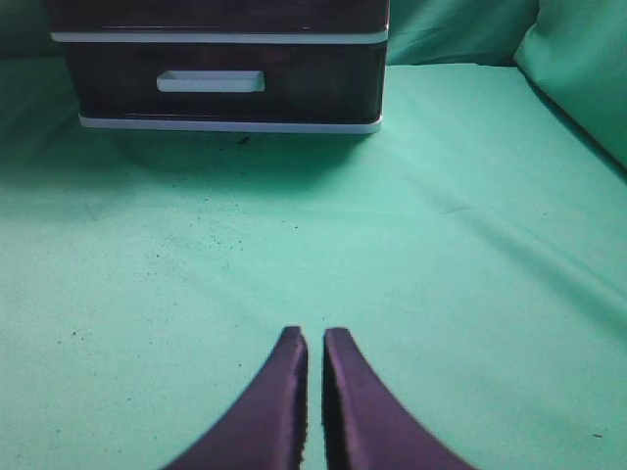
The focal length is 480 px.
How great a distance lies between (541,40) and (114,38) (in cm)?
47.4

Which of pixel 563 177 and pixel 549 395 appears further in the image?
pixel 563 177

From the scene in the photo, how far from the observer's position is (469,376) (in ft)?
0.850

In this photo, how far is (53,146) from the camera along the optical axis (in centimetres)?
49.5

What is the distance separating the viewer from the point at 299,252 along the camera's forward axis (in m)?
0.346

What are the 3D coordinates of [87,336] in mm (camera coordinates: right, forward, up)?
(-138, 293, -72)

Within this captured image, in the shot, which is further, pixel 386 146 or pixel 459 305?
pixel 386 146

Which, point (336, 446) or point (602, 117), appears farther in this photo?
point (602, 117)

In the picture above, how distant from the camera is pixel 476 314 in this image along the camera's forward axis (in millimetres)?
292

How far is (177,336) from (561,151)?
1.217 ft

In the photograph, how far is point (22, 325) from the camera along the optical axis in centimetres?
30.2

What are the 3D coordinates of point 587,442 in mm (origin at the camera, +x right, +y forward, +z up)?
(128, 228, -106)

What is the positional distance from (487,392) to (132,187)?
1.072 ft

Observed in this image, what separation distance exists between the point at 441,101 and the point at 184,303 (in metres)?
0.372

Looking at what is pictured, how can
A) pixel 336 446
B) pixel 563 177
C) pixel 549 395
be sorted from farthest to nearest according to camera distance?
pixel 563 177, pixel 549 395, pixel 336 446

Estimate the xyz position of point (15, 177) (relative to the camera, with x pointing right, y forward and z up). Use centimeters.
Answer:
(-27.8, 44.8, 3.7)

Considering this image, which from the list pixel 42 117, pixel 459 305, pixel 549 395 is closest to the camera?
pixel 549 395

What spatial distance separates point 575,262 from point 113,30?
0.439 metres

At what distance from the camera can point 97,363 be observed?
0.276 metres

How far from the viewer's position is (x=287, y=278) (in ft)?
1.063

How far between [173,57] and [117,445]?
0.353 meters

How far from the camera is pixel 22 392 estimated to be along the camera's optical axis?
0.863 ft

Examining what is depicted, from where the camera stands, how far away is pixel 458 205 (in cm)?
38.4
